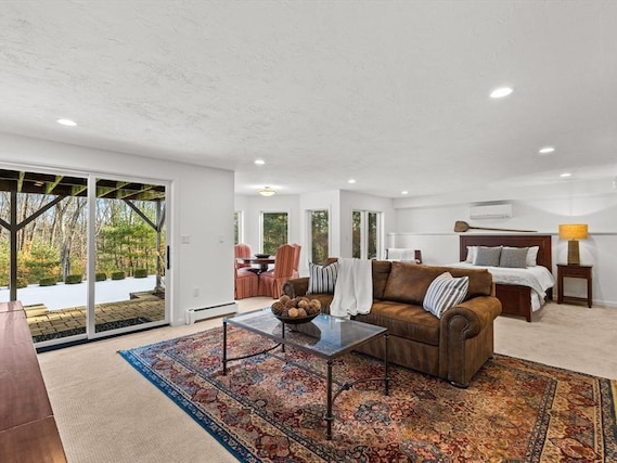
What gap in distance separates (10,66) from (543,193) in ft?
25.7

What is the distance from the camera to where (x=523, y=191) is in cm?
656

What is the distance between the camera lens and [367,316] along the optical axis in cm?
316

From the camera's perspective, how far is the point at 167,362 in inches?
120

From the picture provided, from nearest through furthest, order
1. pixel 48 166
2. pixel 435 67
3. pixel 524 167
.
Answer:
pixel 435 67, pixel 48 166, pixel 524 167

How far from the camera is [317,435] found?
1978 millimetres

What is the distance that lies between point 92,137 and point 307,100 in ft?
7.75

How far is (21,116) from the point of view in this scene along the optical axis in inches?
106

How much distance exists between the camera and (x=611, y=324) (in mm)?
4393

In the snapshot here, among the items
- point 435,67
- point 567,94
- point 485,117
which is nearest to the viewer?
point 435,67

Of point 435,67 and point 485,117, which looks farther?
point 485,117

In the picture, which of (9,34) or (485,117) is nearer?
(9,34)

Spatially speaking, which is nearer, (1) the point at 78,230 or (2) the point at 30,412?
(2) the point at 30,412

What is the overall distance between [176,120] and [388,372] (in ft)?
9.59

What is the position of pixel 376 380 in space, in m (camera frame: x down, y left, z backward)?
(1.19, -0.55, -2.54)

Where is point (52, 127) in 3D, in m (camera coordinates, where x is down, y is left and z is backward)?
(-0.98, 2.40, -2.97)

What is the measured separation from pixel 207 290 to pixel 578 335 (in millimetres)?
4902

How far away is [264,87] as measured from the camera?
2.20m

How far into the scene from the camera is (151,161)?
4.15m

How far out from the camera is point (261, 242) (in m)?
8.56

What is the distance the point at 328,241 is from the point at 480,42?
6.08 metres

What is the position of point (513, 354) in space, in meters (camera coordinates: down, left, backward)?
(1.28, -2.13, -3.31)

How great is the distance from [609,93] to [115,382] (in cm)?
443
